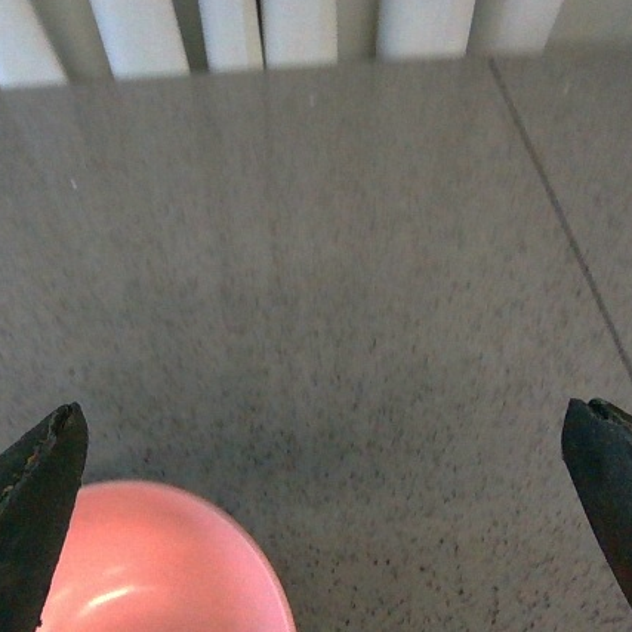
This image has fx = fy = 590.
the bowl @ <154, 558> offset from fingertips along pointing direction: 9 centimeters
alignment offset from the tool axis to the bowl @ <154, 558>: 5 centimeters left, 17 centimeters down
